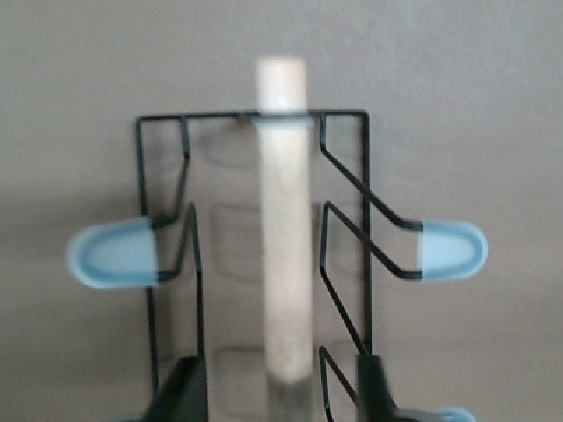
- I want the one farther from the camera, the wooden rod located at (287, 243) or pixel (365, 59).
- pixel (365, 59)
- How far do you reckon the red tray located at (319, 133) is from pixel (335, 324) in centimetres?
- I can't tell, because I don't see any red tray.
